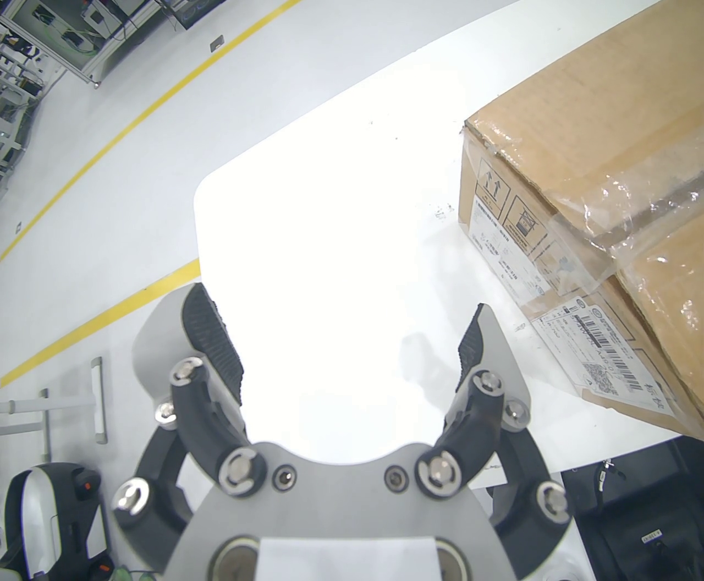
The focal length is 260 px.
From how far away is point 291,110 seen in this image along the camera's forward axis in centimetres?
131.7

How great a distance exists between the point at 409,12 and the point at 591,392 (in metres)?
1.772

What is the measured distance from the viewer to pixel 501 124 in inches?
6.63

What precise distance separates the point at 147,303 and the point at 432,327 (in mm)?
1593

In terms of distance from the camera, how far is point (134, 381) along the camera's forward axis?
1.320 m

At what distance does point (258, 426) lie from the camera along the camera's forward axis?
373mm

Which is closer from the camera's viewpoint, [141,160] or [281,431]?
[281,431]

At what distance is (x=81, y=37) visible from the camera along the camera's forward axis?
2.006m

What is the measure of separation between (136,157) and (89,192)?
0.560 metres

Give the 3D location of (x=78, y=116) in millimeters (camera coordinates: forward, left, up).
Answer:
(2343, 2611, 1753)

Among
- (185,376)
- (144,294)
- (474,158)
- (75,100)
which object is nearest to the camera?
(185,376)

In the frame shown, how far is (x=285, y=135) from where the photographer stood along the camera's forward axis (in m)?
0.458

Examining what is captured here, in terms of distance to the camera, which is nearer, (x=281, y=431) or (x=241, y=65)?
(x=281, y=431)

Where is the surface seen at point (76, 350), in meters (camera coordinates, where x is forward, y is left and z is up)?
(1.562, 1.686, -0.363)

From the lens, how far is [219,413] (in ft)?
0.262

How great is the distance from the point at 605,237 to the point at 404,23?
166.9cm

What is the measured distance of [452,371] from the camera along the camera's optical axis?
0.993 ft

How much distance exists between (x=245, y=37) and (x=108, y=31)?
5.296 ft

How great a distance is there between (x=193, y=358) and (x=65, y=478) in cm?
188.2

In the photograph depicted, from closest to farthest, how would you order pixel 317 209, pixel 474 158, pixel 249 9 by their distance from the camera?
1. pixel 474 158
2. pixel 317 209
3. pixel 249 9

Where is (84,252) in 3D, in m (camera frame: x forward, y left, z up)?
(1.745, 1.811, 0.290)

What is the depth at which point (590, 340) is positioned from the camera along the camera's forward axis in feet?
0.589

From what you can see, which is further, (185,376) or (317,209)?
(317,209)
